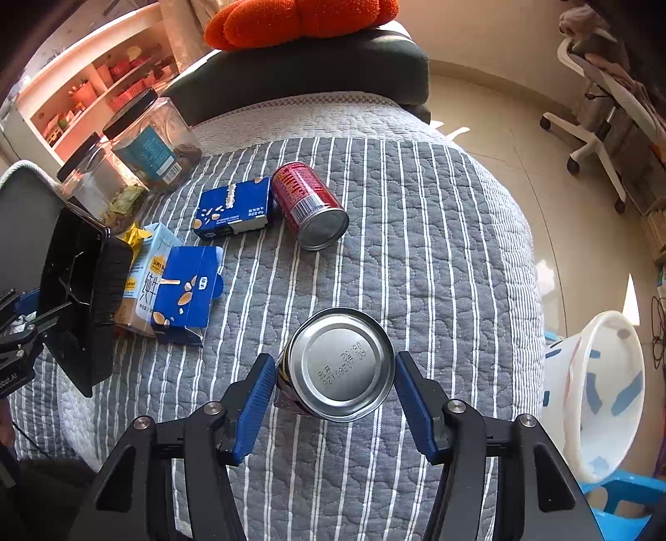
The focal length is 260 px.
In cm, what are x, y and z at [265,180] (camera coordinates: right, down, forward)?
(-7.7, -12.6, 26.2)

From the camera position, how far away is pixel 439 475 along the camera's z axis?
161 millimetres

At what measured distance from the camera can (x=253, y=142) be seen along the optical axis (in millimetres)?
320

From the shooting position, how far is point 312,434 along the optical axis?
0.188 metres

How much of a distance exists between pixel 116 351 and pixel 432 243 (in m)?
0.394

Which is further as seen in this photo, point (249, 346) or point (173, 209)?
point (173, 209)

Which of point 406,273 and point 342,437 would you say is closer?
point 342,437

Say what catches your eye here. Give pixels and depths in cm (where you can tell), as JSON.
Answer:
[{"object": "white bin", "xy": [600, 395]}, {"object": "red drink can", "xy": [341, 362]}, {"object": "milk carton", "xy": [148, 266], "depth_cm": 21.3}]

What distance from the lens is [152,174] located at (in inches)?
10.45

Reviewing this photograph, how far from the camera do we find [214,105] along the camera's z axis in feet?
1.230

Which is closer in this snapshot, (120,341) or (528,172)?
(120,341)

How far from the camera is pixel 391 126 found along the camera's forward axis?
299 millimetres

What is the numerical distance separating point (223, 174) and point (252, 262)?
0.154 m

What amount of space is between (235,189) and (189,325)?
0.159 m

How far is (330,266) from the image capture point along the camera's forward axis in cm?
24.2

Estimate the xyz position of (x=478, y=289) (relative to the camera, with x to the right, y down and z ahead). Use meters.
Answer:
(0.136, -0.003, 0.215)

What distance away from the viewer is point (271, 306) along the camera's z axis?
0.764ft

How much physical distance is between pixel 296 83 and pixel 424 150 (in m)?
0.270
